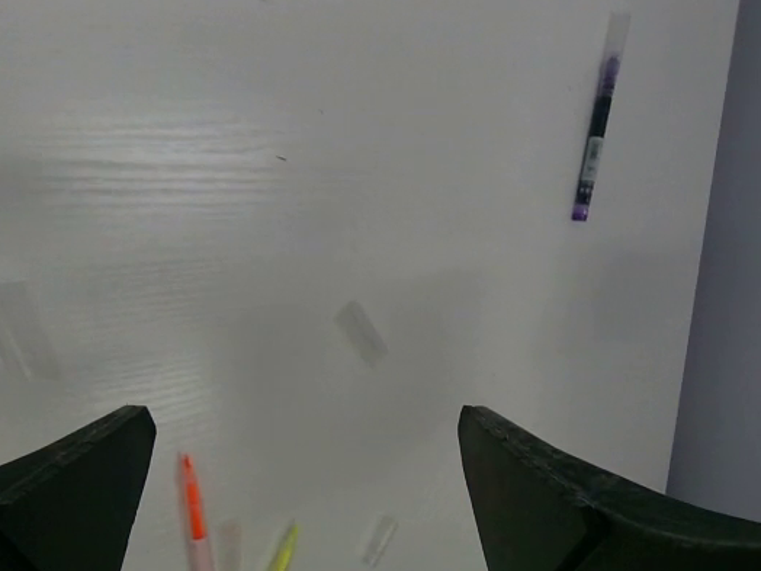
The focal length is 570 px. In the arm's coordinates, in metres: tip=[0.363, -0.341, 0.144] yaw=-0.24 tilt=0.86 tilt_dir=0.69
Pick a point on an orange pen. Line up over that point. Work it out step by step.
Orange pen: at (202, 564)
Going straight down, the gripper lands at: (146, 336)
Offset right in the picture: about 0.020 m
Offset up in the picture: about -0.125 m
Picture right, in the arm's axes = (cos(yaw), sin(yaw)) = (cos(-0.24), sin(-0.24)) = (0.971, -0.238)
Picture up, in the arm's axes = (-sin(yaw), cos(yaw)) = (0.238, 0.971)
Move = offset right * picture right + offset up * picture up = 0.020 * (0.971, -0.238) + (-0.125) * (0.238, 0.971) = (-0.010, -0.126) m
New position = tip + move = (0.363, -0.341) + (-0.010, -0.126) = (0.353, -0.467) m
Length of the move = sqrt((-0.010)^2 + (-0.126)^2) = 0.126 m
Lined up already (within 0.02 m)? 0.126 >= 0.02, so no
